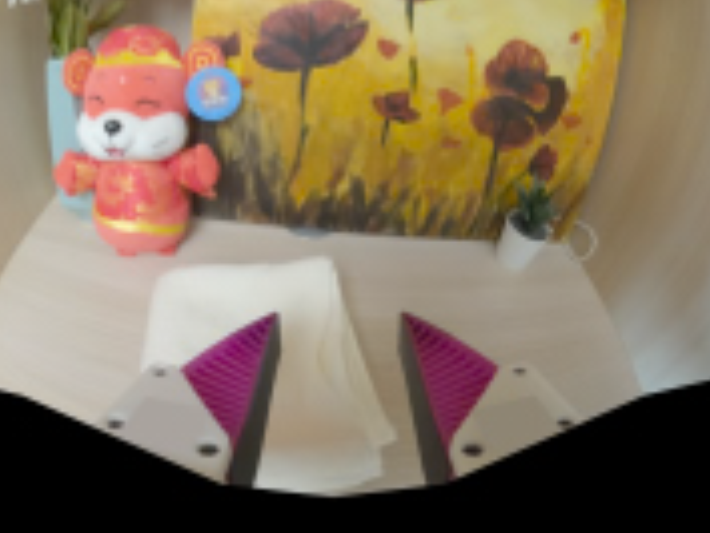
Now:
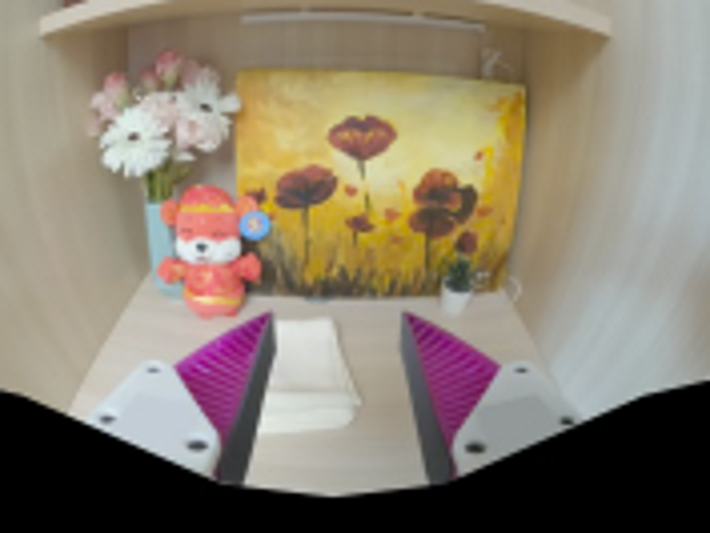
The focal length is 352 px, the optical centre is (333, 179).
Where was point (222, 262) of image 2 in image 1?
[150, 157]
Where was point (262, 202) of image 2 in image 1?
[232, 55]
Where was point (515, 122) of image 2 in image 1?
[615, 10]
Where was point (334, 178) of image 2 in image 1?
[363, 23]
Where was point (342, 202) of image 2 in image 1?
[372, 66]
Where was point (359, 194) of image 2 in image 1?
[400, 56]
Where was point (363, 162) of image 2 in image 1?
[413, 4]
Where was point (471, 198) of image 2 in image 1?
[560, 97]
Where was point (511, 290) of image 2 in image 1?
[582, 243]
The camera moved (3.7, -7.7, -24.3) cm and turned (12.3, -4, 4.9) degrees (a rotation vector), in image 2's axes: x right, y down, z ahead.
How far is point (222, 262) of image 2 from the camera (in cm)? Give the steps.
Same point in image 1: (150, 157)
Lens distortion: too large to triangulate
Estimated depth ≈ 52.5 cm
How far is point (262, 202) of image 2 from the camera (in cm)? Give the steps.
Same point in image 1: (232, 55)
Lens distortion: too large to triangulate
Estimated depth ≈ 57.6 cm
